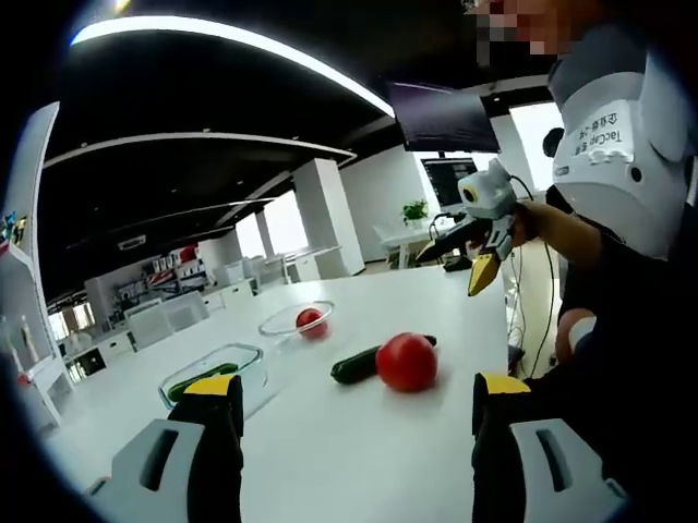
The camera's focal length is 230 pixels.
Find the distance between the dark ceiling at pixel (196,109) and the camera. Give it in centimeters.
Somewhere near 176.1 centimeters.
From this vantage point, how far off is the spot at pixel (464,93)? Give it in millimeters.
Approximately 837 millimeters.
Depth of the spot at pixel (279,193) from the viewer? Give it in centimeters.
535.3 centimeters.
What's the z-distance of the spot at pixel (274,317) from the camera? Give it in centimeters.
That's 51.2 centimeters.
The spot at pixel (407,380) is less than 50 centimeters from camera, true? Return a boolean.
True
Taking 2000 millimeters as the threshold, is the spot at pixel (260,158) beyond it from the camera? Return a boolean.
True
